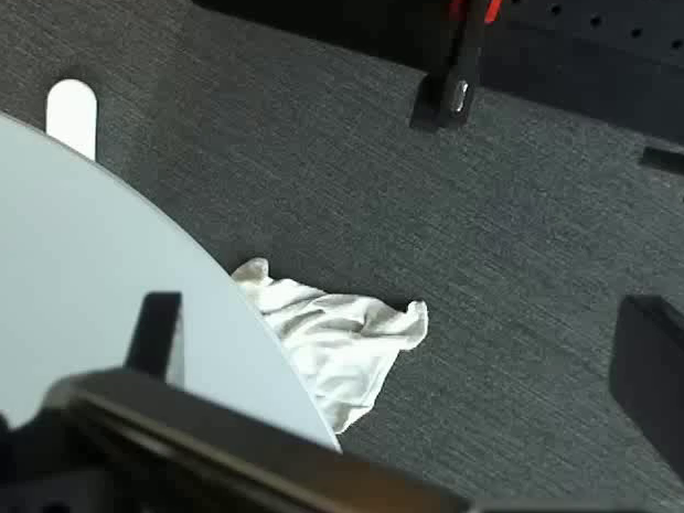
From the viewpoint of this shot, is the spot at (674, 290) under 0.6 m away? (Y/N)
N
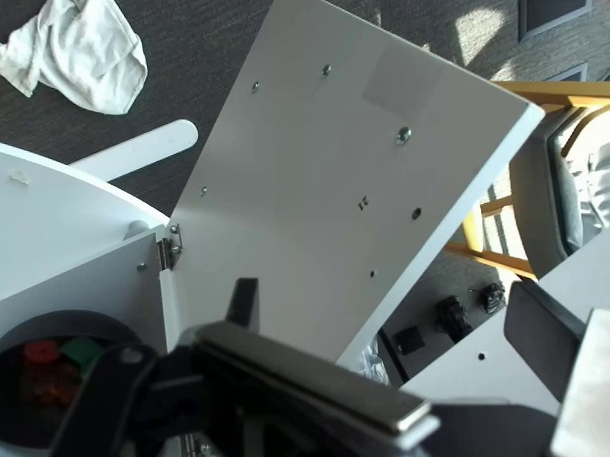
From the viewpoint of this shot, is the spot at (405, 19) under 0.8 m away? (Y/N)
N
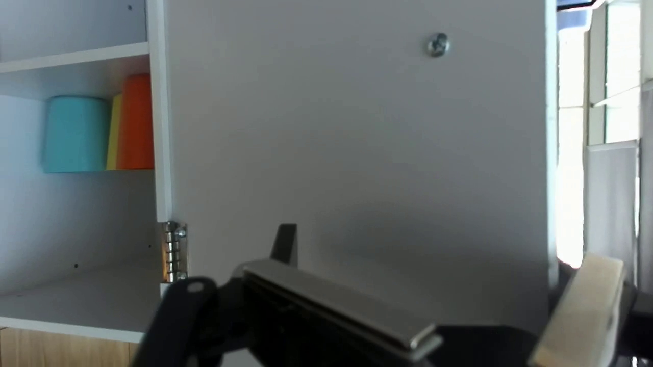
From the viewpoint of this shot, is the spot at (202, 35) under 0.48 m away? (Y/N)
Y
